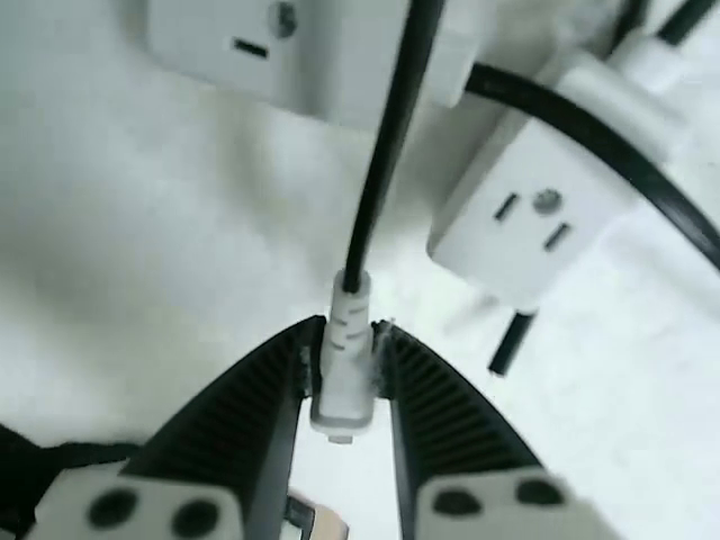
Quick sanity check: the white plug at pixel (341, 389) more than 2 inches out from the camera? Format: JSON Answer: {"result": true}
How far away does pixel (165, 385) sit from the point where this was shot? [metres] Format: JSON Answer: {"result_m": 0.168}
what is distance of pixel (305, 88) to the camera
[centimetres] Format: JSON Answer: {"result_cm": 10.6}
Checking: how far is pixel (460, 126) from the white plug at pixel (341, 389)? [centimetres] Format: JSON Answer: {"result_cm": 6.7}
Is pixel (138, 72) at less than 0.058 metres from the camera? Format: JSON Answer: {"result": false}
